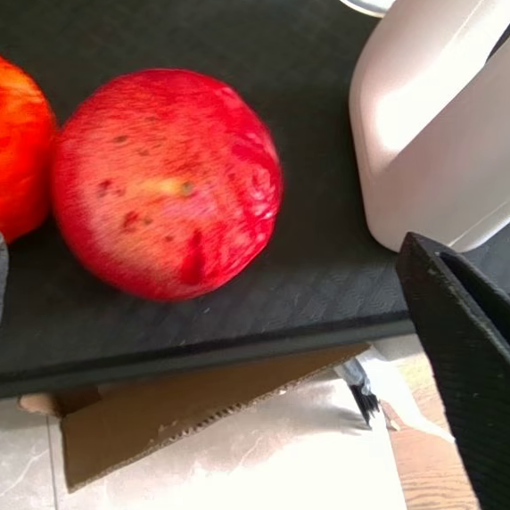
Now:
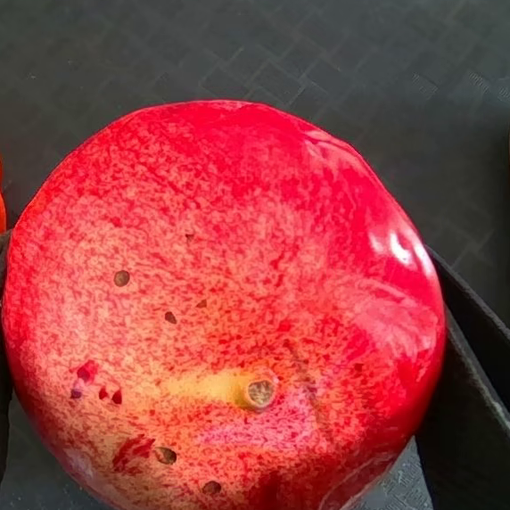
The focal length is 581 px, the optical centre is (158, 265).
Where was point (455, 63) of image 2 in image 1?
[316, 63]
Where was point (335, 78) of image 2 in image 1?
[245, 73]
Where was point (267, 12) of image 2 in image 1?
[201, 33]
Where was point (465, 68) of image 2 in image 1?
[322, 66]
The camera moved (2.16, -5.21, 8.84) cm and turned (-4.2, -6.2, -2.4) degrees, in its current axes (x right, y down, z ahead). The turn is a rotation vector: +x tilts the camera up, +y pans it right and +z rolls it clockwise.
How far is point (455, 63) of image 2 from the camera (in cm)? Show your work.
In image 1: (316, 63)
Lens distortion: small
With the camera's turn undone = (316, 63) rotated by (4.2, 6.2, 2.4) degrees = (402, 14)
Shift in x = 402 − 455 = -53 px
Pixels from centre = 402 − 158 = 244 px
Depth = (focal length × move right − pixels from centre × move ahead) / shift = (581 × 2.16 − 244 × 8.84) / (-53) = (1254.96 − 2156.96) / (-53) = -902 / (-53) = 17.0 cm
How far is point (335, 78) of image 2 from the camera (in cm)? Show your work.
In image 1: (245, 73)
Lens distortion: small
With the camera's turn undone = (245, 73) rotated by (4.2, 6.2, 2.4) degrees = (323, 25)
Shift in y = 25 − 78 = -53 px
Pixels from centre = 25 − 265 = -240 px
Depth = (focal length × move down − pixels from centre × move ahead) / shift = (581 × (-5.21) − (-240) × 8.84) / (-53) = (-3027.01 − (-2121.6)) / (-53) = -905.41 / (-53) = 17.1 cm
